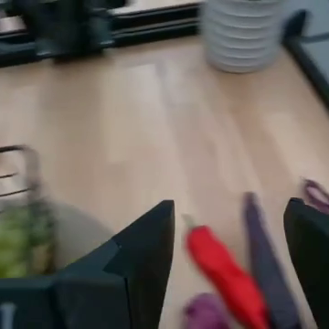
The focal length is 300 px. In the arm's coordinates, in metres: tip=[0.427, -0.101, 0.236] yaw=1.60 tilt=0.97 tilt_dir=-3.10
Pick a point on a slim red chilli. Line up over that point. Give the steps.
Slim red chilli: at (222, 268)
Where the gripper would land: (216, 307)
Offset right in the image ≈ 0.007 m
Offset up in the image ≈ 0.039 m
Image right, in the arm's axes = (cos(yaw), sin(yaw)) = (cos(1.60), sin(1.60)) = (-0.029, 1.000)
Image up, in the arm's axes = (-sin(yaw), cos(yaw)) = (-1.000, -0.029)
Move = offset right · image right + offset up · image up = 0.007 · (-0.029, 1.000) + 0.039 · (-1.000, -0.029) = (-0.039, 0.006) m
Target = tip + move = (0.427, -0.101) + (-0.039, 0.006) = (0.388, -0.095) m
Distance to move = √((-0.039)² + 0.006²) = 0.039 m
Already lined up (within 0.02 m)? 0.039 ≥ 0.02, so no
